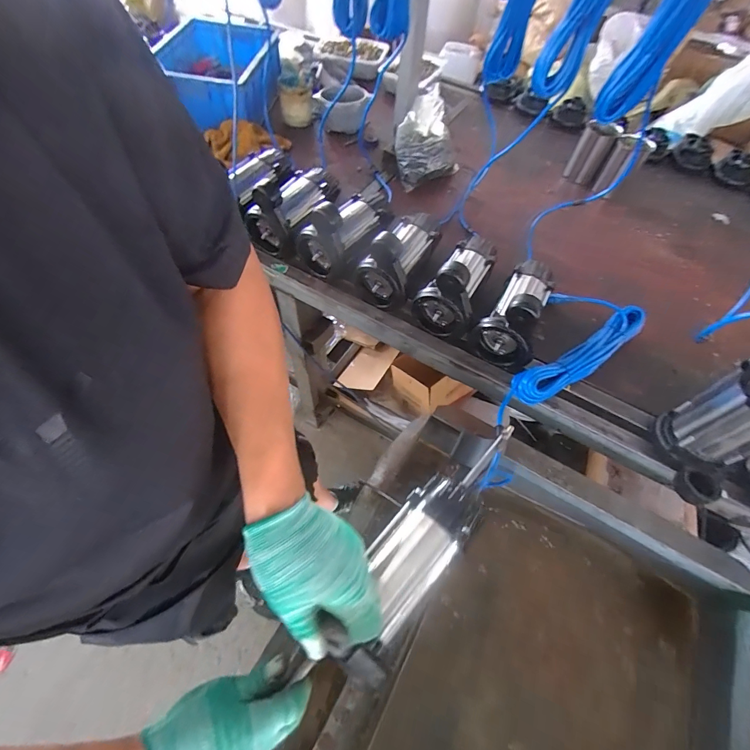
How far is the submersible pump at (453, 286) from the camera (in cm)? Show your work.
Endpoints: (484, 240), (429, 332)
True span ≈ 22.0 cm
Span in the image = √((484 − 429)² + (332 − 240)²) = 107 px
Focal length ≈ 370 px
Distance = focal length × true span / span in the image = 370 × 22.0 / 107 = 76.1 cm
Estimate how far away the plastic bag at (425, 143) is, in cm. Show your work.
Endpoints: (429, 86), (445, 176)
True span ≈ 24.1 cm
Span in the image = √((445 − 429)² + (176 − 86)²) = 91 px
Distance = focal length × true span / span in the image = 370 × 24.1 / 91 = 98.0 cm
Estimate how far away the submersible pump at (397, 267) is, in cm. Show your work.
Endpoints: (421, 213), (370, 303)
True span ≈ 21.9 cm
Span in the image = √((421 − 370)² + (303 − 213)²) = 103 px
Distance = focal length × true span / span in the image = 370 × 21.9 / 103 = 78.7 cm
